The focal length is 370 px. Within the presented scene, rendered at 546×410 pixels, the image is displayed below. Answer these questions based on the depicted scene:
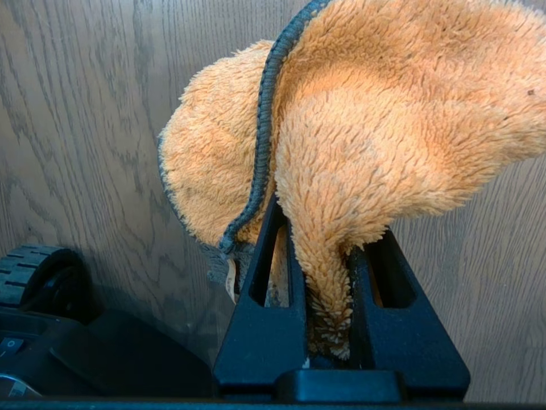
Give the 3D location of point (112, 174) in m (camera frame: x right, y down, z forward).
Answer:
(-0.213, -0.041, 0.495)

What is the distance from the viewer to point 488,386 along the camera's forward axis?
565mm

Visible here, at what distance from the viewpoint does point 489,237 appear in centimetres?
48.4

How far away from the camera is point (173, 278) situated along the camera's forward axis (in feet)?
1.756

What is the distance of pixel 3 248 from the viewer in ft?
1.788

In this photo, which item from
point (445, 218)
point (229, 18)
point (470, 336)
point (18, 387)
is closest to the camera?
point (18, 387)

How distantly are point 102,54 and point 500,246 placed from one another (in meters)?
0.572

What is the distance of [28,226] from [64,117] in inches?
6.84

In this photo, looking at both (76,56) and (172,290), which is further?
(172,290)

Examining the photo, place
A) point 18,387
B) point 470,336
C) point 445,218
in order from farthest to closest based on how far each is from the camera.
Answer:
point 470,336, point 445,218, point 18,387

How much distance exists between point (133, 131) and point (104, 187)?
9.0cm

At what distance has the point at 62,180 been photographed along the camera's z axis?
1.651 feet

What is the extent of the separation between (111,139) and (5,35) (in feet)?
0.542

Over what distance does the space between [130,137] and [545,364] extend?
0.693 m

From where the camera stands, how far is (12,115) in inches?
18.89

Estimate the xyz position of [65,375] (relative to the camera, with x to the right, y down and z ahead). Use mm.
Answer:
(-181, 149, 325)

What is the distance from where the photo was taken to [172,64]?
44.4 cm

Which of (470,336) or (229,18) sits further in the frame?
(470,336)

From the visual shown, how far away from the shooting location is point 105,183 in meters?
0.499

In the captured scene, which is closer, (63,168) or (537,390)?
(63,168)

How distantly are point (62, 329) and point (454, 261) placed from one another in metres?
0.481

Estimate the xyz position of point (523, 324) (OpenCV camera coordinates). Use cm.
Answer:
(37.3, 17.7, 52.2)

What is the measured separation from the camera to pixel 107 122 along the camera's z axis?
473 mm
